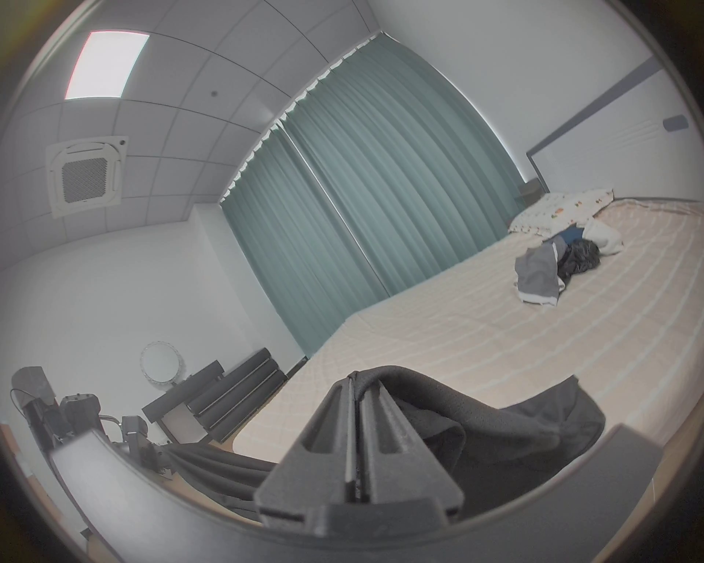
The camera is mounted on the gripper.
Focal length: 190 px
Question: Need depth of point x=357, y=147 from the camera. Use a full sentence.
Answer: In camera coordinates, point x=357, y=147 has a depth of 1672 mm.

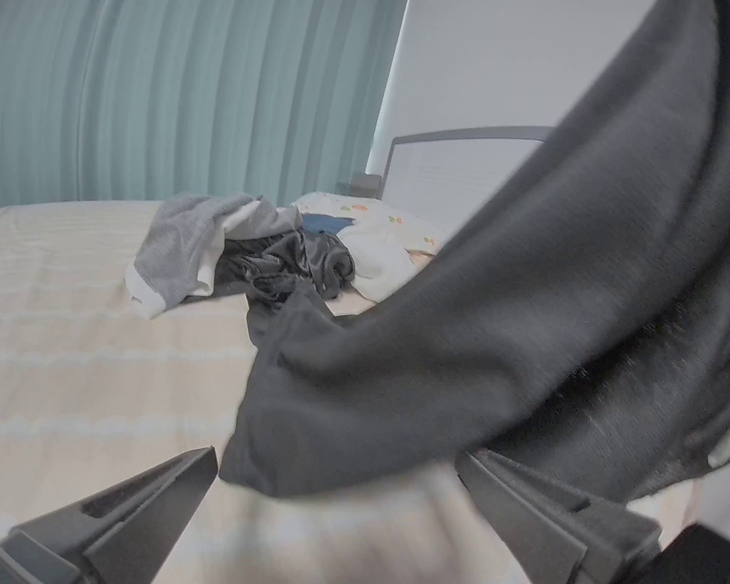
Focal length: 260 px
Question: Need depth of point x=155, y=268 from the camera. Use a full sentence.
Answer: In camera coordinates, point x=155, y=268 has a depth of 251 mm.

